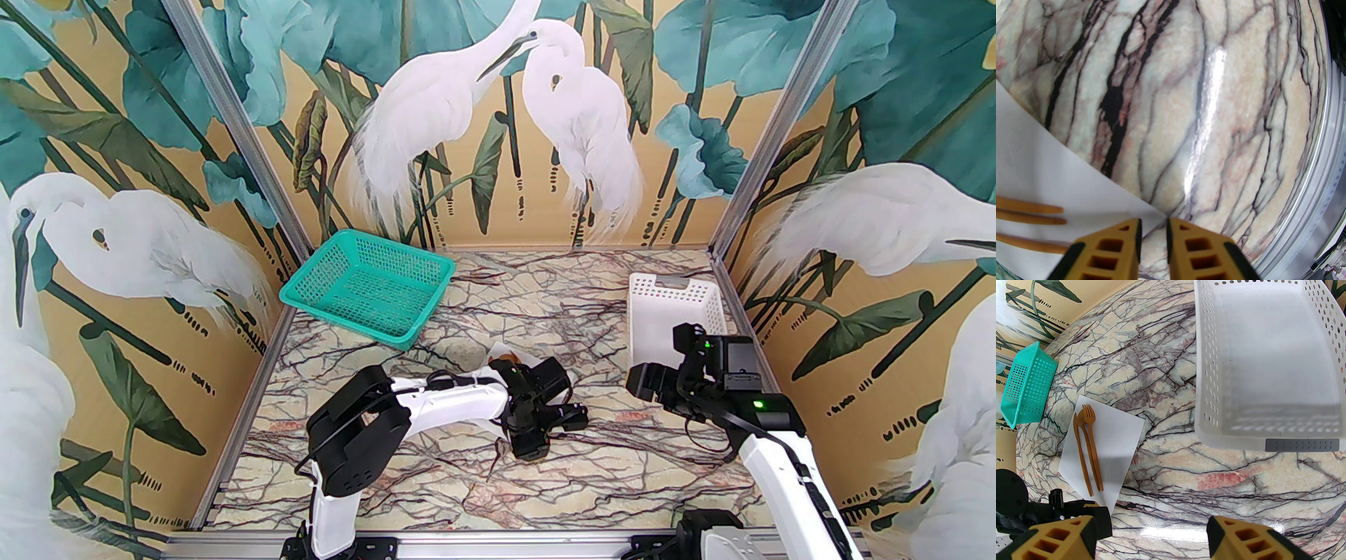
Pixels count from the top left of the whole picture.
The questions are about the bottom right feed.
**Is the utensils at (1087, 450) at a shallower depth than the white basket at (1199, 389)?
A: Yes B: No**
B

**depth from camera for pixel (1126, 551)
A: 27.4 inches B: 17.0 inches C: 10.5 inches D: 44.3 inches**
C

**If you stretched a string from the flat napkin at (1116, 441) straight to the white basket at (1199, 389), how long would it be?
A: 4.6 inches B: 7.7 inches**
B

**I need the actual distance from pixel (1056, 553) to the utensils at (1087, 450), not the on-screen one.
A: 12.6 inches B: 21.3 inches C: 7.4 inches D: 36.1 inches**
A

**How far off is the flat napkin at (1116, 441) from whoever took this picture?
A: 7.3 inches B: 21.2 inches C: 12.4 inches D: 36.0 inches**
C

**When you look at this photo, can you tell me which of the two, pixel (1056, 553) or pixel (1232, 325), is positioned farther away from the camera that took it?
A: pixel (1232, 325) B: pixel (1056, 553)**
A

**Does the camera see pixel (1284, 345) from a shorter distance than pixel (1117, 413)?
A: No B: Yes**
B

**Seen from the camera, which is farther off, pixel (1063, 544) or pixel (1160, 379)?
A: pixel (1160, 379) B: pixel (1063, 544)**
A

